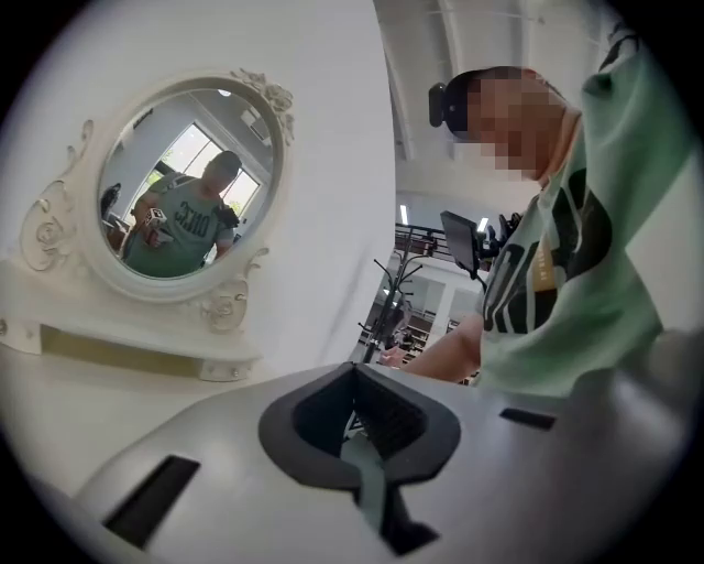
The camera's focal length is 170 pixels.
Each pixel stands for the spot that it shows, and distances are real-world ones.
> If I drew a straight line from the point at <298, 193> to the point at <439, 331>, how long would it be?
Best guess: 3502 mm.
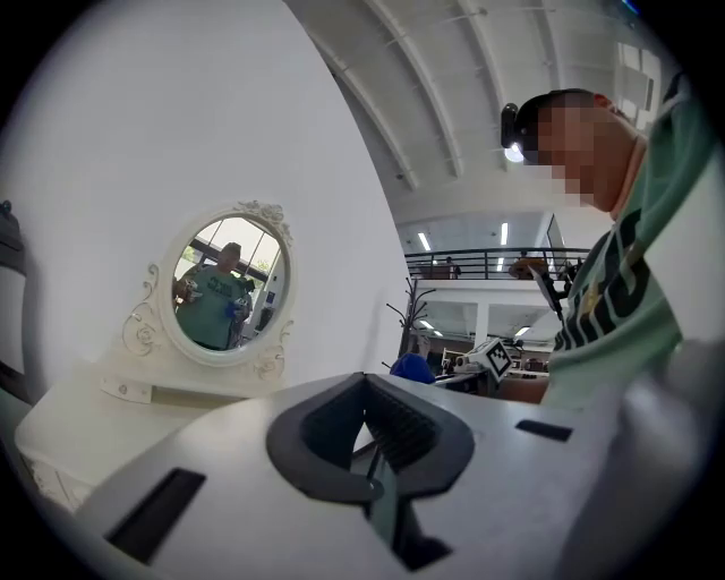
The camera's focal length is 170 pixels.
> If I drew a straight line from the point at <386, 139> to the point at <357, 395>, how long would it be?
Best guess: 5688 mm.
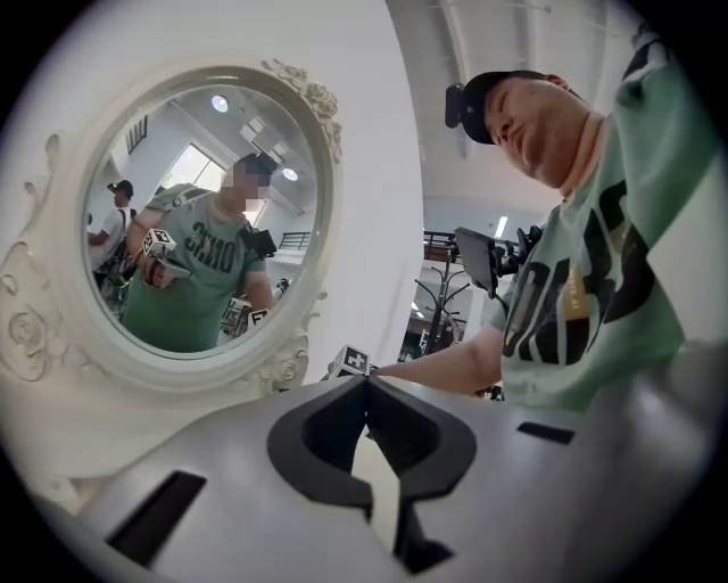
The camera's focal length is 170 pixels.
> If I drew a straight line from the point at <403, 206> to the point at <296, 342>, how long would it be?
Best guess: 979 mm.
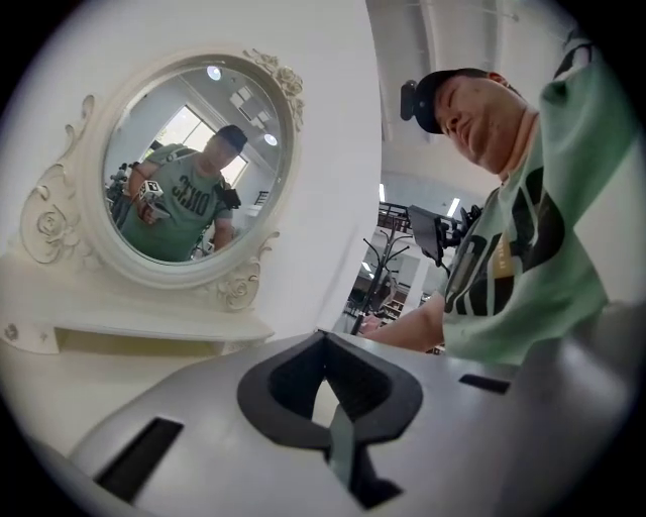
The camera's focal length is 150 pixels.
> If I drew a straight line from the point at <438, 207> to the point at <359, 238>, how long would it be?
Best guess: 5680 mm.
